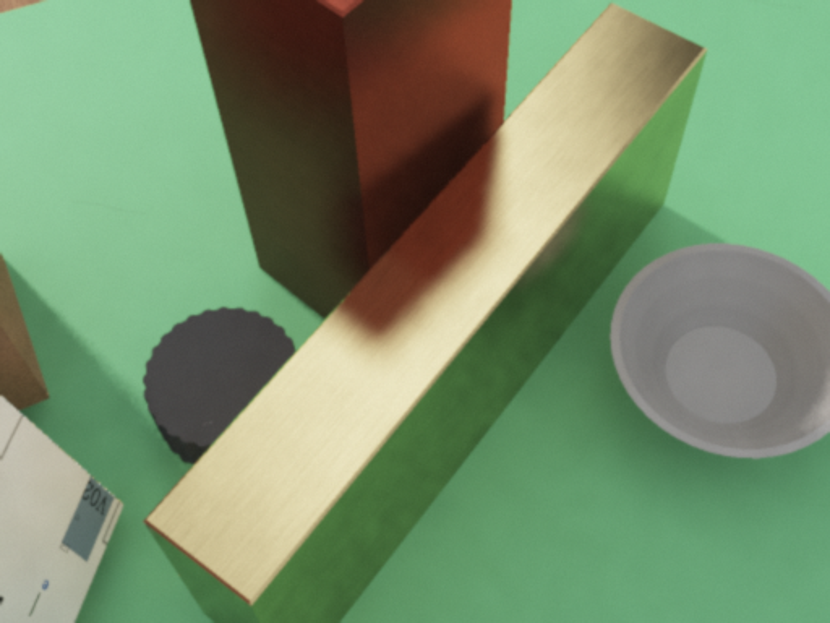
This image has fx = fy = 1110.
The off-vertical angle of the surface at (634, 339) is 42°.
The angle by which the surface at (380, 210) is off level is 90°.
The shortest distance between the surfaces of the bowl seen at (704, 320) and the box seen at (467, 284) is 14 mm.
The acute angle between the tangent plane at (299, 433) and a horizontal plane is 0°.
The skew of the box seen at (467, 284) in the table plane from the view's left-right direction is 53°.
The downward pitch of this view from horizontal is 59°.
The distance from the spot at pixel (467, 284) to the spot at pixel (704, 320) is 119 mm.
